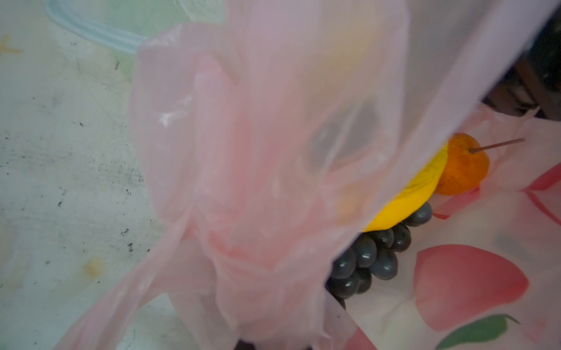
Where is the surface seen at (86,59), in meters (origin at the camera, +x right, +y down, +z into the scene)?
(-0.155, -0.084, 0.162)

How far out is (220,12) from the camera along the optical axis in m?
0.19

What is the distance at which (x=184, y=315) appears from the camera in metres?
0.13

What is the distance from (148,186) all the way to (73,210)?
0.164 ft

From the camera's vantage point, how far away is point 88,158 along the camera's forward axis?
14.7 centimetres

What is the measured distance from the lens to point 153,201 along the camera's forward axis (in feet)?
0.49

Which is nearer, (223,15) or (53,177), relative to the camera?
(53,177)

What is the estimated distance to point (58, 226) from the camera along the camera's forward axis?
13.6cm

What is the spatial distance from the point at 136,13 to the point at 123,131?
4.20 inches

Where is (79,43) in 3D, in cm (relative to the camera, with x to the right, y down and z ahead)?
(-16.1, -9.7, 16.3)

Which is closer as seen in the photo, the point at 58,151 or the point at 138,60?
the point at 58,151

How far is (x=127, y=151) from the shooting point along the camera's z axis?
6.03 inches

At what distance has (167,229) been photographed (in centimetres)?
14.0

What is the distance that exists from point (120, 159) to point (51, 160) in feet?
0.15

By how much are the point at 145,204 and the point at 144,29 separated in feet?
0.48

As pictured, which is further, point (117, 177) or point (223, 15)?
point (223, 15)

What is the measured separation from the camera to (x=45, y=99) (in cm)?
15.0

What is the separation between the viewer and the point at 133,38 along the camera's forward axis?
17.3 centimetres

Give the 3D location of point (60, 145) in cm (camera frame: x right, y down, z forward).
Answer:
(-15.9, -1.6, 14.6)

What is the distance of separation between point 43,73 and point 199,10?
0.447ft

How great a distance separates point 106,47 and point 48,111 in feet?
0.21
